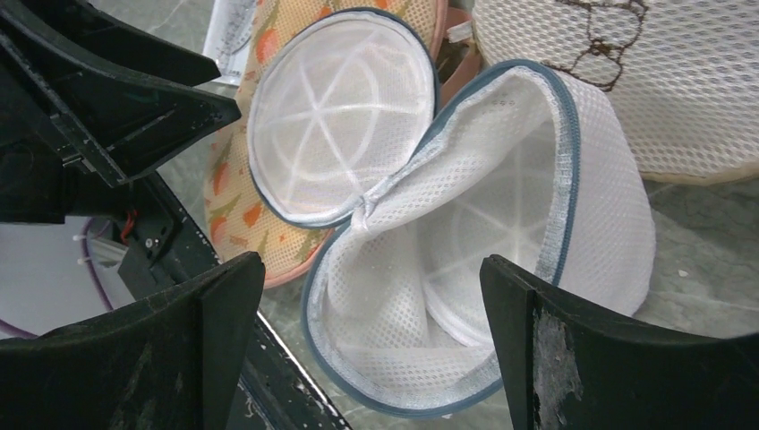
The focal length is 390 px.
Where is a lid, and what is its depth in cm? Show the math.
Position in the image: (344, 105)
Edge pixels: (256, 187), (418, 37)
Apparent size = √((418 − 256)² + (187 − 37)²) = 221 px
True size ≈ 16.0 cm
Distance from the camera = focal length × true size / apparent size = 390 × 16.0 / 221 = 28.2 cm
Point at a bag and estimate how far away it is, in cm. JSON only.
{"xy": [388, 295], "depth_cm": 24.7}
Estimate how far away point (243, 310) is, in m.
0.128
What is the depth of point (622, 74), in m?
0.181
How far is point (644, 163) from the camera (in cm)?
21.1
